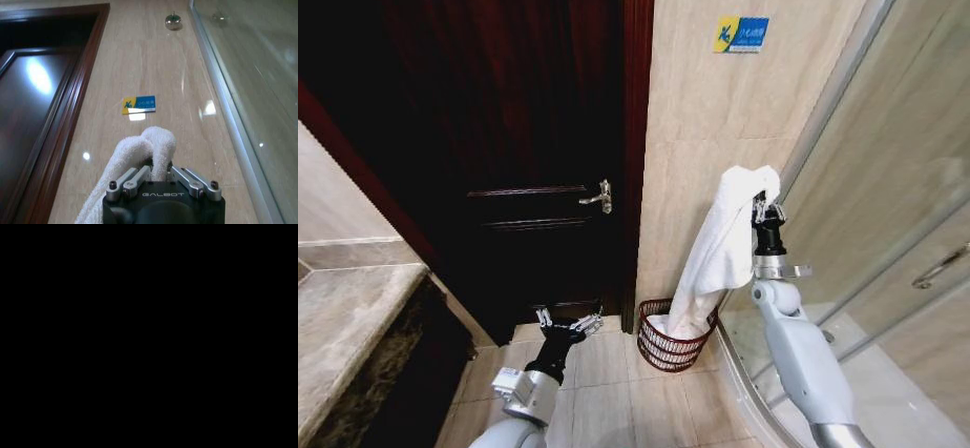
Question: How far is the towel @ column 149, row 147 from me, looking through this camera?
Answer: 7.8 inches

Question: What is the Euclidean distance between the towel @ column 149, row 147 and point column 139, row 75?
Answer: 18.6 inches

Question: point column 38, row 161 vs point column 100, row 13, which is further away
Answer: Point column 100, row 13

Question: does point column 139, row 75 sit further than 10 inches away from the lens
(Y/N)
Answer: Y

Question: Report the point-to-point distance between point column 160, row 120 and point column 24, row 184.
Answer: 19.8 inches

Question: Report the depth value at point column 160, row 120.
Answer: 20.1 inches

Question: What is the distance between point column 100, row 13 and point column 186, row 134, measured point to point?
Answer: 33.1 inches

Question: how far is point column 38, row 161 from point column 139, row 96 in real life
Answer: 16.7 inches

